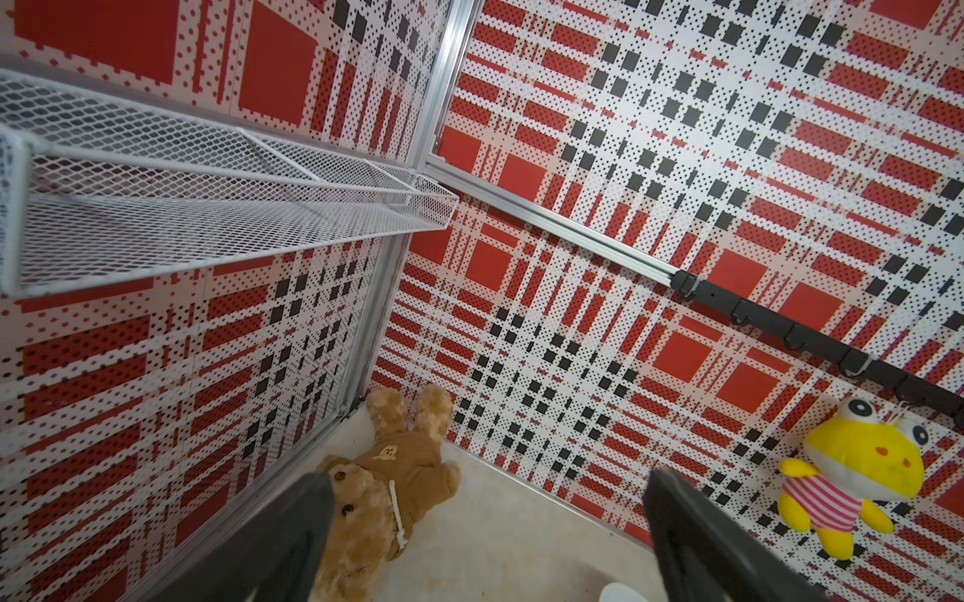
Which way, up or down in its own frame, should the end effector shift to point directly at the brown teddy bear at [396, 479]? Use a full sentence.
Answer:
For pointing at the brown teddy bear at [396, 479], the required vertical shift in the gripper's own frame is down.
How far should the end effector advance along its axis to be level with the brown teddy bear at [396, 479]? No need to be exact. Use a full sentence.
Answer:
In the pointing direction, the distance still to close between the jaws and the brown teddy bear at [396, 479] is 234 mm.
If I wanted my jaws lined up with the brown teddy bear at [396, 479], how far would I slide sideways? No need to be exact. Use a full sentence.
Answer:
The side offset from the fingertips to the brown teddy bear at [396, 479] works out to 118 mm left.
